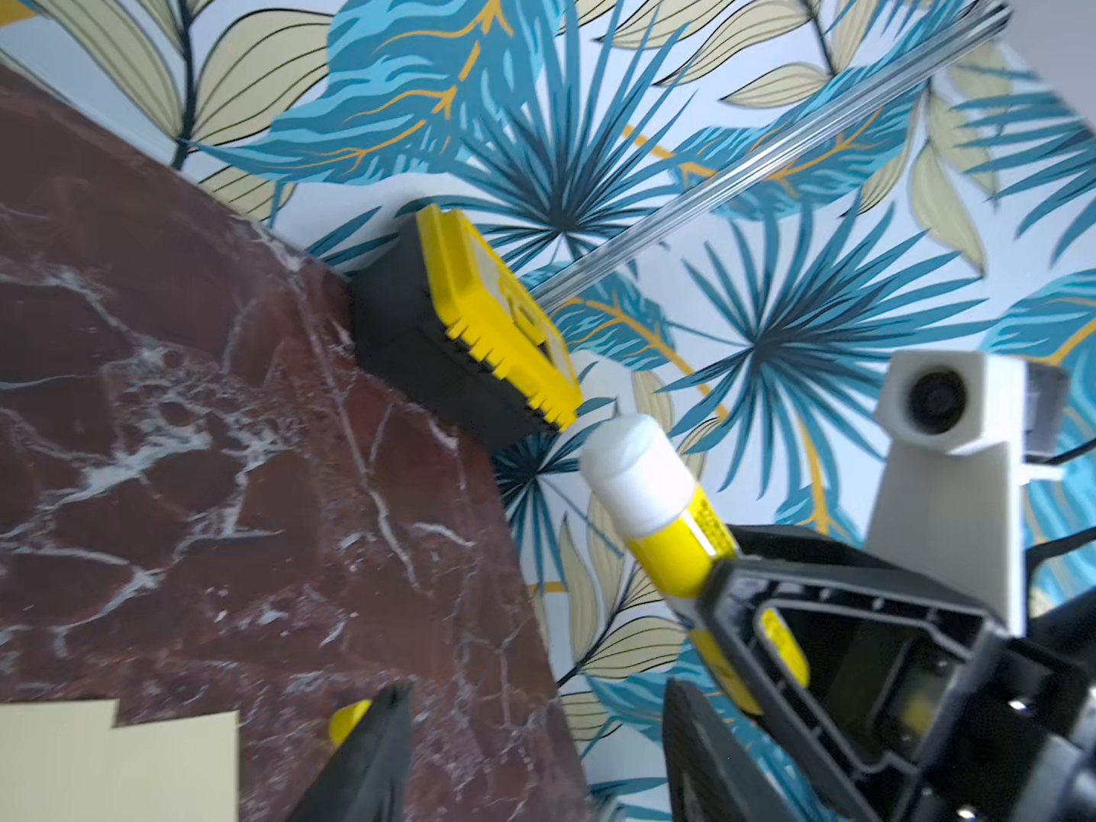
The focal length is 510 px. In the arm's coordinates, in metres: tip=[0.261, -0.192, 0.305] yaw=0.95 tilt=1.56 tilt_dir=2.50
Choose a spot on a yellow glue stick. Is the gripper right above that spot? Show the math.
Yellow glue stick: pixel (662, 504)
Spot straight below the gripper: left of the image
Offset right in the image: about 0.005 m
Offset up in the image: about 0.041 m
Image right, in the arm's axes = (cos(yaw), sin(yaw)) = (cos(0.95), sin(0.95)) = (0.582, 0.813)
Image up, in the arm's axes = (-sin(yaw), cos(yaw)) = (-0.813, 0.582)
Move = offset right * image right + offset up * image up = 0.005 * (0.582, 0.813) + 0.041 * (-0.813, 0.582) = (-0.030, 0.028) m
Goal = tip + move = (0.261, -0.192) + (-0.030, 0.028) = (0.231, -0.164) m
Distance to move = sqrt((-0.030)^2 + 0.028^2) = 0.041 m
Lined up (within 0.02 m)? 0.041 >= 0.02, so no
